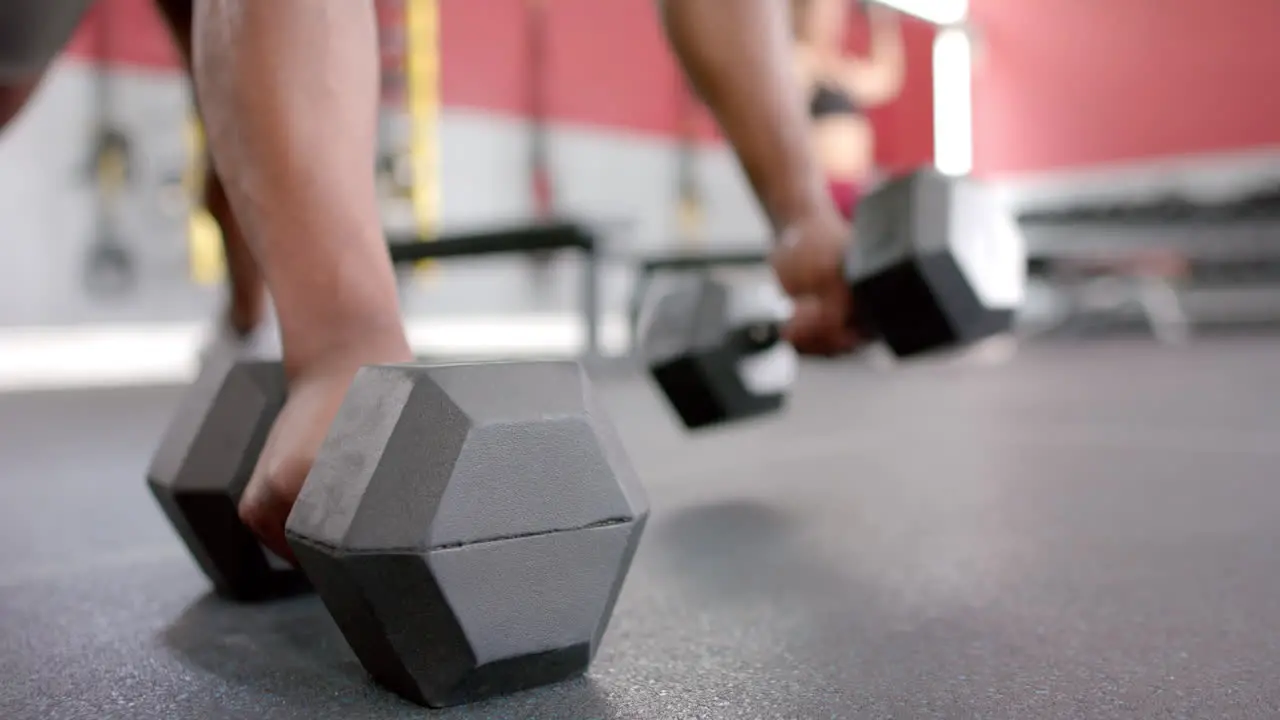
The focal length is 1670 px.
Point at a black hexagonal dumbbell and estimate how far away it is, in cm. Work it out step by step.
Location: (469, 524)
Edges: (423, 701), (511, 363)
Size in the image = sqrt((511 - 423)^2 + (701 - 363)^2) = 349 px
Real size ≈ 14.8 cm
Distance from the camera = focal length * real size / size in the image = 1670 * 14.8 / 349 = 70.8 cm
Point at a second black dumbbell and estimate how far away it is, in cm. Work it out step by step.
Location: (895, 288)
Edges: (653, 377), (1018, 231)
Size in the image = sqrt((1018 - 653)^2 + (377 - 231)^2) = 393 px
Real size ≈ 26.4 cm
Distance from the camera = focal length * real size / size in the image = 1670 * 26.4 / 393 = 112.2 cm
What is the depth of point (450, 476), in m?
0.693
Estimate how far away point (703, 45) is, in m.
1.157
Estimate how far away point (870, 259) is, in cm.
111.3
